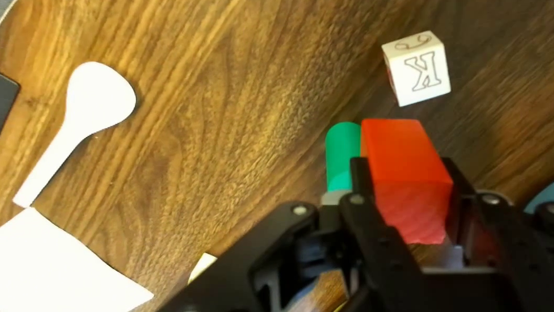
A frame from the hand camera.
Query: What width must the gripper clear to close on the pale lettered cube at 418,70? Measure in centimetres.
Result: ~3 cm
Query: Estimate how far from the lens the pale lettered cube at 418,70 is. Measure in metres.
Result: ~0.21 m
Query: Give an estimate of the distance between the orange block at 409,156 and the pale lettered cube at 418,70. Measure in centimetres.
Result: ~8 cm
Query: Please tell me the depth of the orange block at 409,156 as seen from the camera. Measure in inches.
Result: ~6 in
